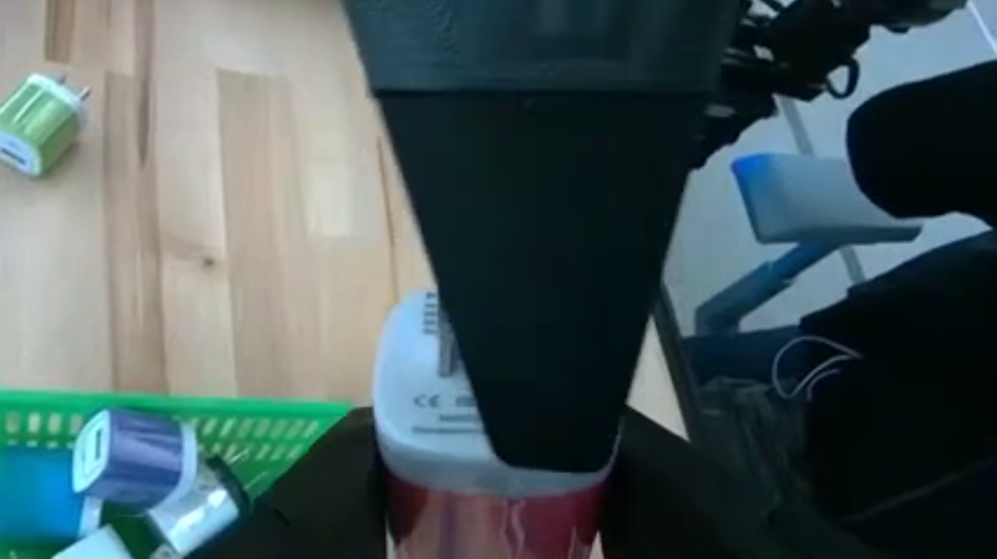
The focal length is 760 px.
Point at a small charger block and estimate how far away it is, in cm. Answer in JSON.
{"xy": [38, 513], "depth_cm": 27.0}
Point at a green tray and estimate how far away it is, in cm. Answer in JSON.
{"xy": [258, 433], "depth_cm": 31.4}
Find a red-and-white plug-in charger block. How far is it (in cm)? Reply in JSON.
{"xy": [492, 520], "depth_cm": 8.3}
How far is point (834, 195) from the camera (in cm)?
74.0
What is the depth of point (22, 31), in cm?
38.3
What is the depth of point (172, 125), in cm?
40.0
